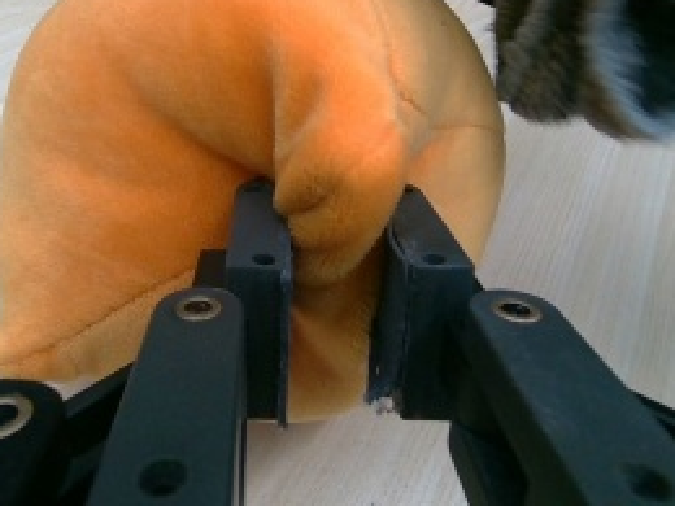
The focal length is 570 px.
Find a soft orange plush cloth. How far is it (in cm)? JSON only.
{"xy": [245, 118], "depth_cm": 9.0}
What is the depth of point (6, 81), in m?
0.25
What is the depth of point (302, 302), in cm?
9.3
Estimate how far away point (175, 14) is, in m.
0.09
